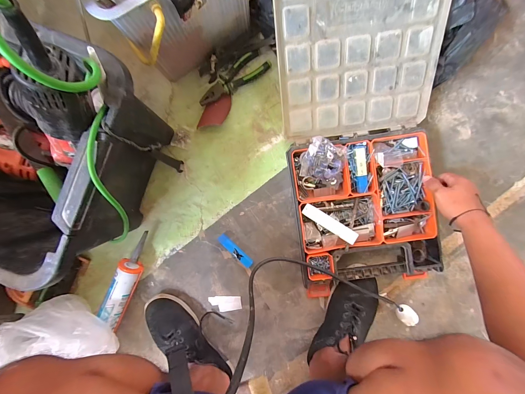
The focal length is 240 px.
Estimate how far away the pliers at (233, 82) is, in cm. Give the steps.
Opposite edges: (200, 105), (268, 60)
Actual span parallel to the image plane ~ 18.0 cm
Span in pixels = sqrt((268 - 200)**2 + (105 - 60)**2) = 82 px
Distance from the camera = focal length * actual span / span in pixels = 240 * 18.0 / 82 = 52.7 cm
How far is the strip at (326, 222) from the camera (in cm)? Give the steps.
Opposite edges: (303, 207), (356, 240)
Actual span parallel to the image plane ~ 12.8 cm
Span in pixels = sqrt((356 - 303)**2 + (240 - 207)**2) = 62 px
Distance from the camera = focal length * actual span / span in pixels = 240 * 12.8 / 62 = 49.5 cm
